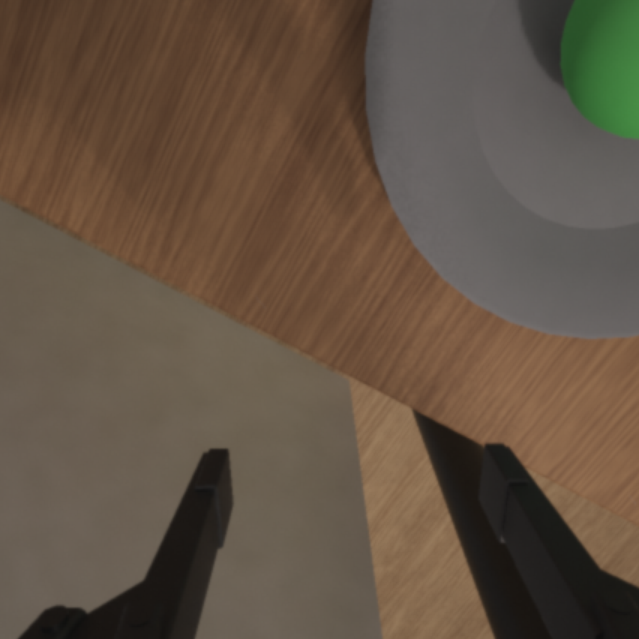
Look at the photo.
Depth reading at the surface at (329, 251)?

23.0 cm.

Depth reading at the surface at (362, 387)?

124.4 cm.

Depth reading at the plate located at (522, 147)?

21.2 cm.

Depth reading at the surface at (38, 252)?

97.7 cm.

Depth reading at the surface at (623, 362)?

24.7 cm.

